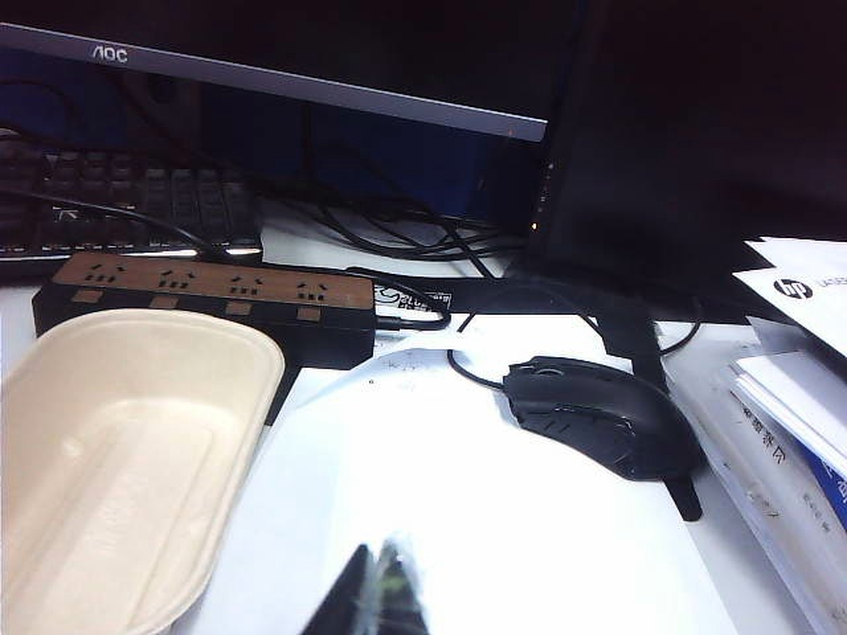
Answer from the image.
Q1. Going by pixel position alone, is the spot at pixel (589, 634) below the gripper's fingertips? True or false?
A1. True.

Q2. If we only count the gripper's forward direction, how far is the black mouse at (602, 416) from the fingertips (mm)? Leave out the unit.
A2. 203

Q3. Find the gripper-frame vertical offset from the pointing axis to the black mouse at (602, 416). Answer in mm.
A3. down 147

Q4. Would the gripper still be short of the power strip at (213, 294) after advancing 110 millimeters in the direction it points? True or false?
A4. True.

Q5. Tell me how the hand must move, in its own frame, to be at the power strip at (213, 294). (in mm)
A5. left 131, then down 102, then forward 261

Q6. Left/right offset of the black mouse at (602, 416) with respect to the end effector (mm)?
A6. right 103

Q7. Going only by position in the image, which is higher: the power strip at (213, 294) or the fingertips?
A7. The power strip at (213, 294).

